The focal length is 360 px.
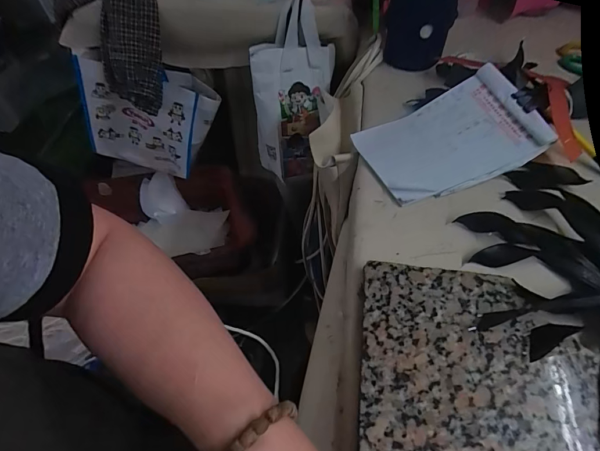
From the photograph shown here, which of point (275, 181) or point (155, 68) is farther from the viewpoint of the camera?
point (275, 181)

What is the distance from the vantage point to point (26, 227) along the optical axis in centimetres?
20.5

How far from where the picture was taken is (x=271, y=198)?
40.90 inches

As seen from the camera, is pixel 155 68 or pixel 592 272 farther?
pixel 155 68

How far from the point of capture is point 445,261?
0.361 m

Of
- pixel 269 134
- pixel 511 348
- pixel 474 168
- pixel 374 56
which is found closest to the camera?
pixel 511 348

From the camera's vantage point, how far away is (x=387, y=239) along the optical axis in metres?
0.376

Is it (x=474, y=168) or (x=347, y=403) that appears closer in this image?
(x=347, y=403)

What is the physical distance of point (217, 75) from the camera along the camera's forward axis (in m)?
0.779

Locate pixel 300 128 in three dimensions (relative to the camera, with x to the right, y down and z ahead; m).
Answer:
(0.000, -0.193, 0.714)

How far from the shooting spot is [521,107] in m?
0.453

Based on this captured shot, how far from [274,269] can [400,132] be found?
515 mm

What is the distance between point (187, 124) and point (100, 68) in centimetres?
17.5

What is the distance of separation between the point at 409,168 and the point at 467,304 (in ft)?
0.582

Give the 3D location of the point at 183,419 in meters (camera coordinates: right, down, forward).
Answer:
(-0.064, 0.107, 0.200)

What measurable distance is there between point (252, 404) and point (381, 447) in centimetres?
11.3

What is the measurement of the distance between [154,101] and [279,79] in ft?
0.783

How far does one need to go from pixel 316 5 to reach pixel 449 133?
0.382m

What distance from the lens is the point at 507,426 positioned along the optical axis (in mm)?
255

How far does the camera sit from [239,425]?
0.611 ft

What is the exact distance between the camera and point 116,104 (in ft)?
2.337

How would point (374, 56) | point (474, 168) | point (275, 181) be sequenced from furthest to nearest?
point (275, 181) → point (374, 56) → point (474, 168)

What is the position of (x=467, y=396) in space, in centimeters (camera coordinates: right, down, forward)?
(12.5, 12.8, 26.8)
